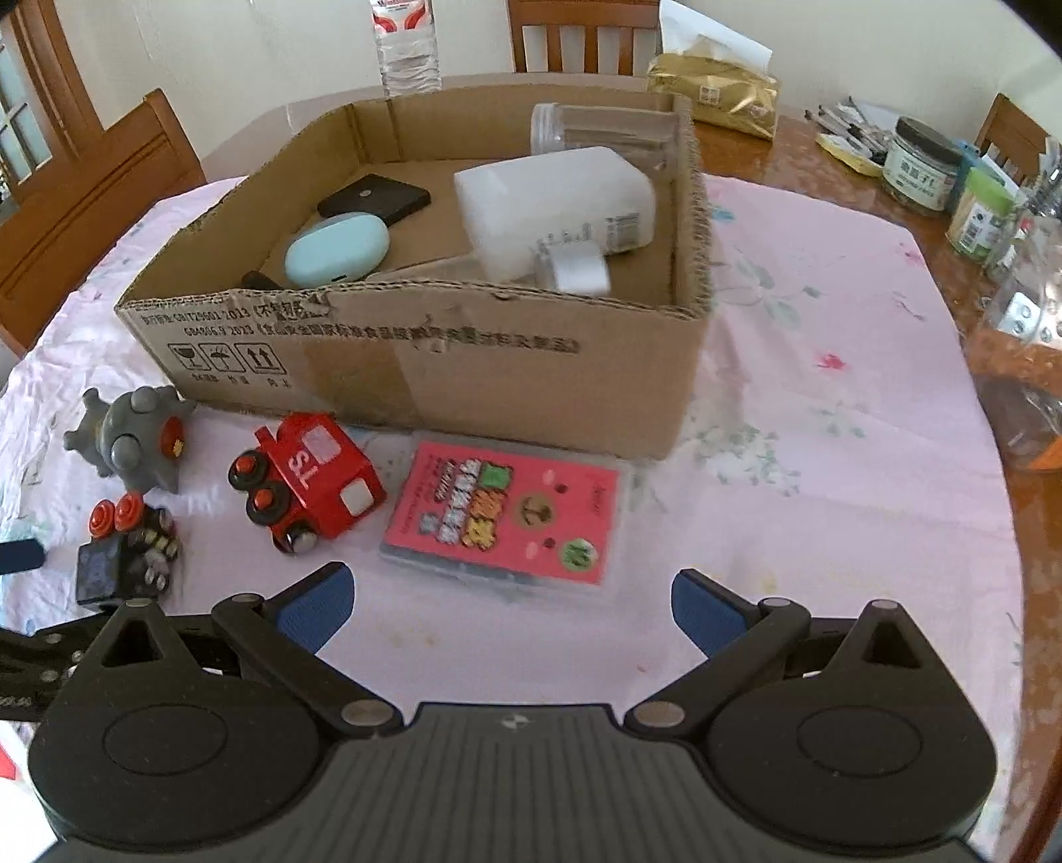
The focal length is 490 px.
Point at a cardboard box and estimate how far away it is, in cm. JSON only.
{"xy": [424, 371], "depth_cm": 16.5}
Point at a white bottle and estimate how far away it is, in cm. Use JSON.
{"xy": [557, 205], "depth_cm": 19.4}
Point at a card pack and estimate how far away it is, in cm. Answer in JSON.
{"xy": [504, 524], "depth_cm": 17.1}
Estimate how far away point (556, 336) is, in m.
0.137
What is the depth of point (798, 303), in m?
0.231
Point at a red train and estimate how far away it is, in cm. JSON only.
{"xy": [305, 477], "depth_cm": 16.6}
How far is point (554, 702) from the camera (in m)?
0.146
